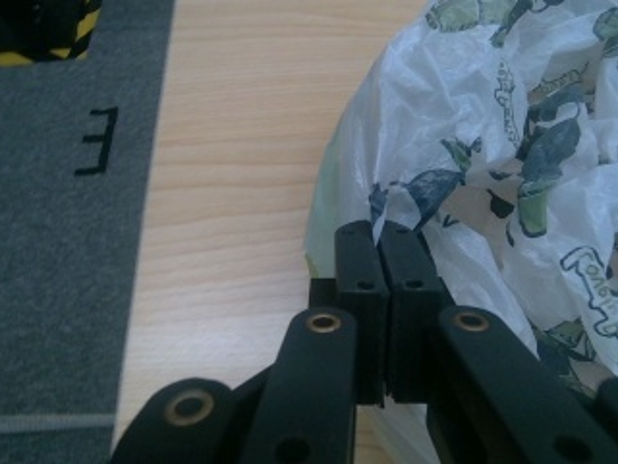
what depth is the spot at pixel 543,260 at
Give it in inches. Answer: 4.7 inches
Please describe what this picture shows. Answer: A black robotic gripper is positioned at a white printed plastic bag on a light wooden surface, with a grey carpet-like area visible to the left.
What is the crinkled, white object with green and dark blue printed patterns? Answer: A plastic bag
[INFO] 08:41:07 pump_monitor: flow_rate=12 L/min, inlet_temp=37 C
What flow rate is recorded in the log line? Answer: 12 L/min
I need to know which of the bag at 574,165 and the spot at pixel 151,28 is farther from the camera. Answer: The spot at pixel 151,28
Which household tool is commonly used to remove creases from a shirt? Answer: An iron
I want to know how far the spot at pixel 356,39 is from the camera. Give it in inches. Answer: 9.4 inches
